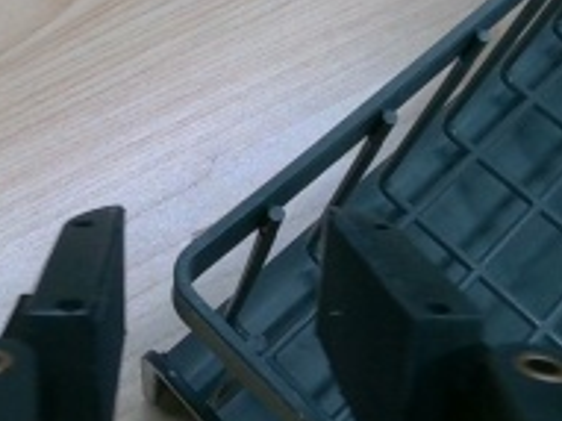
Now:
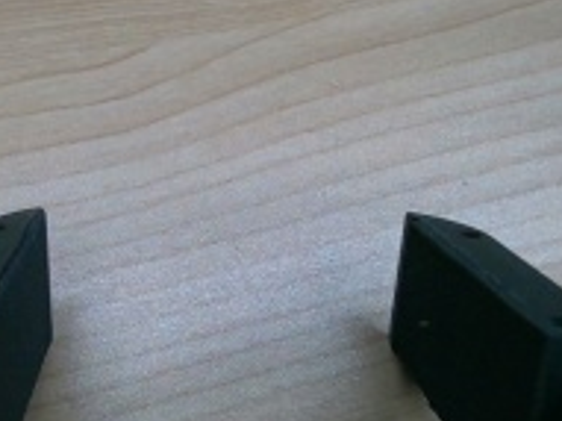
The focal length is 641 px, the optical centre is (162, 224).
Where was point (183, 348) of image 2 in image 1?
out of view
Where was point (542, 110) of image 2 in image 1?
hidden
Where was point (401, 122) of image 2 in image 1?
out of view
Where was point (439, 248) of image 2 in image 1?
on the gripper
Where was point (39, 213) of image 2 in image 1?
on the gripper
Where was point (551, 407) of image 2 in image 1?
on the gripper
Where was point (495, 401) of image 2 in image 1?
on the gripper
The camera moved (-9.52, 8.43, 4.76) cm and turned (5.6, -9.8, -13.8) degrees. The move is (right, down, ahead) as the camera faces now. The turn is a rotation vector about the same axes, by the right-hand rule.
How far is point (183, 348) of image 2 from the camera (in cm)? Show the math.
Same point in image 1: out of view, so can't triangulate
Depth ≈ 11.0 cm
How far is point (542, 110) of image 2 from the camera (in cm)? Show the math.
Same point in image 1: hidden, so can't triangulate
Depth ≈ 13.6 cm
